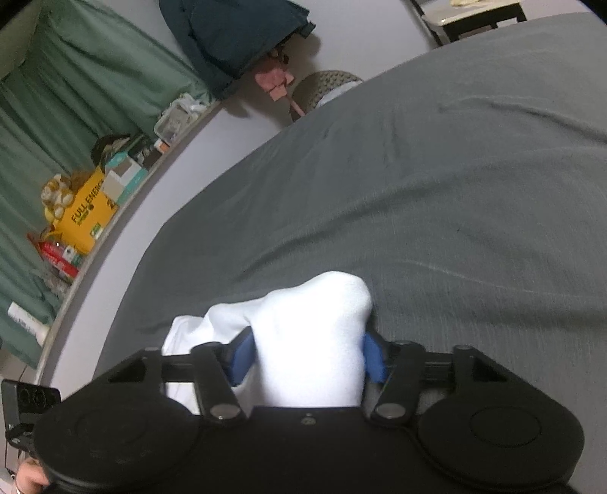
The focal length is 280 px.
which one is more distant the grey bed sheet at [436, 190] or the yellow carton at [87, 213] The yellow carton, by depth.
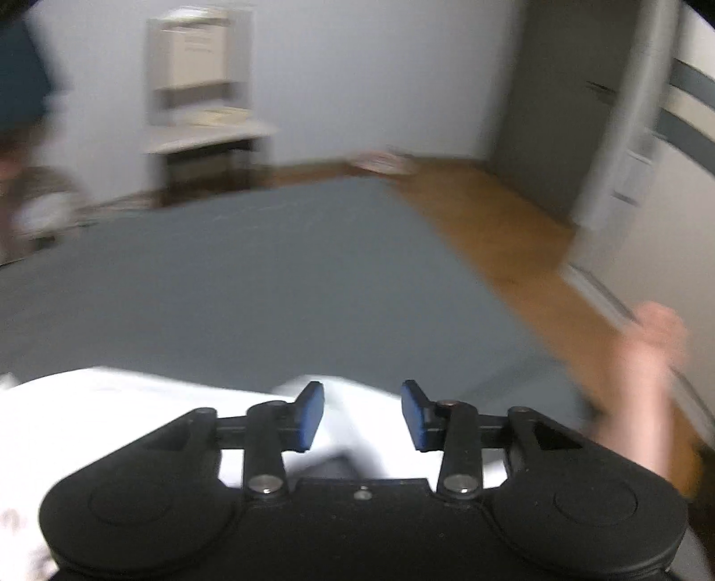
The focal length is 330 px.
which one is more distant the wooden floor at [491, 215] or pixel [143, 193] The wooden floor at [491, 215], by depth.
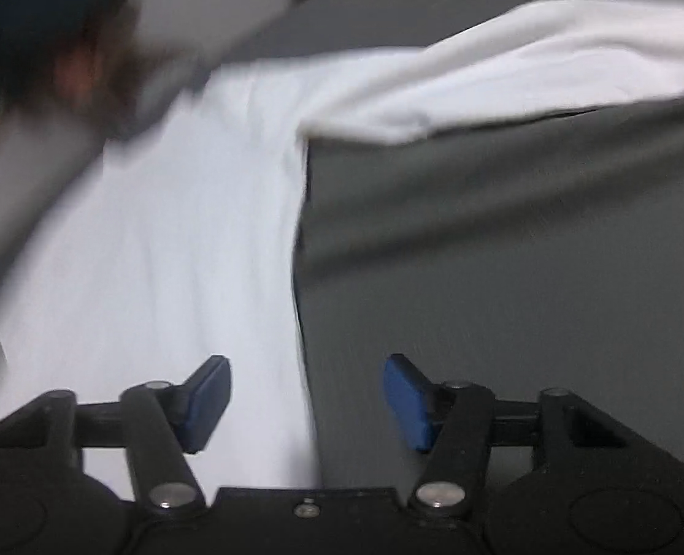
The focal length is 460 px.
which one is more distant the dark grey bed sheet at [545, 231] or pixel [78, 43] Pixel [78, 43], by depth.
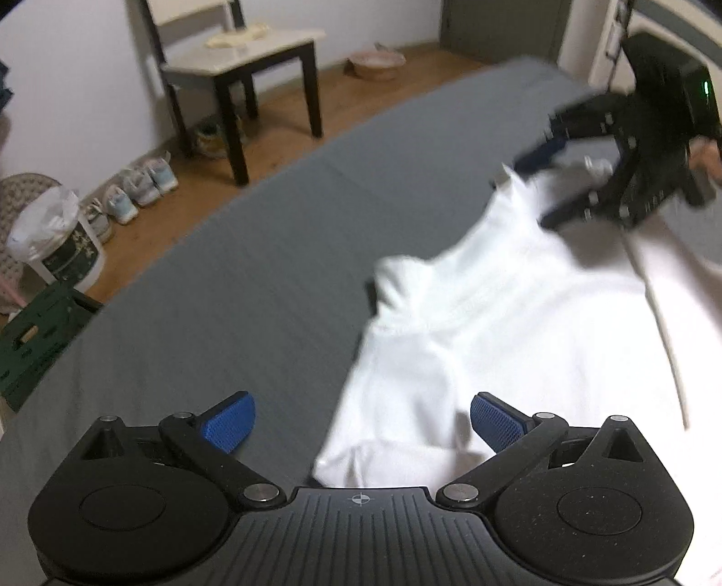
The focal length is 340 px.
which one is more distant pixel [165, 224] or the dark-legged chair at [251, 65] Pixel [165, 224], by depth.
